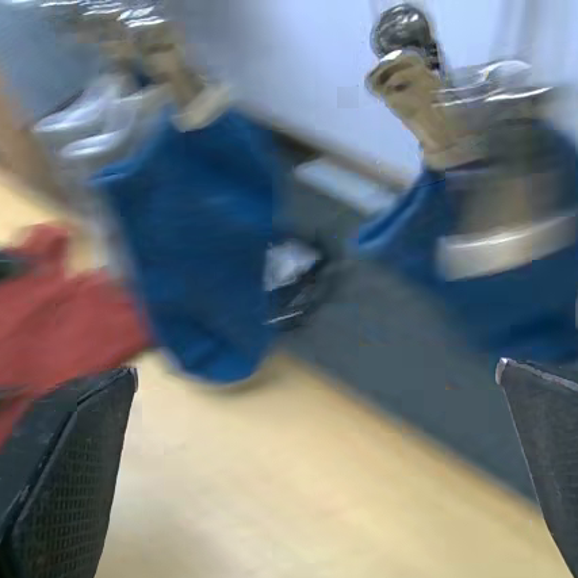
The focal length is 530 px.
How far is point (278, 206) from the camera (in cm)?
28.6
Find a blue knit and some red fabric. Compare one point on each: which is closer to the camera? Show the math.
Blue knit: pixel (168, 186), depth ≈ 26.6 cm
Red fabric: pixel (45, 328), depth ≈ 42.7 cm
Compare the depths: 26.6 < 42.7
Closer: blue knit
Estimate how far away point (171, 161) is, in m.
0.259
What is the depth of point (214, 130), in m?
0.255
